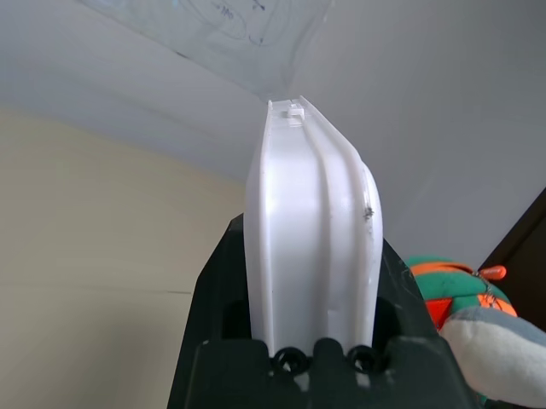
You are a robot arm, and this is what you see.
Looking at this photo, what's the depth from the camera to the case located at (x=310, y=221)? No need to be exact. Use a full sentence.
The distance between the lens and the case located at (x=310, y=221) is 3 inches.
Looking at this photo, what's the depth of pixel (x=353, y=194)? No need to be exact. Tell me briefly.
The distance between the lens and pixel (x=353, y=194) is 3 inches.
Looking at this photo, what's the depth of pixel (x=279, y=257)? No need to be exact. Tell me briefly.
The distance between the lens and pixel (x=279, y=257) is 3 inches.
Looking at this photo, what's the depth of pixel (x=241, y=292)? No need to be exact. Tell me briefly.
The distance between the lens and pixel (x=241, y=292) is 3 inches.
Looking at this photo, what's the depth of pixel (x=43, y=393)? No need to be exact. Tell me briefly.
The distance between the lens and pixel (x=43, y=393) is 11 inches.
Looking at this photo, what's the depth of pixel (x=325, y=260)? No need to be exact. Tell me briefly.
The distance between the lens and pixel (x=325, y=260) is 3 inches.
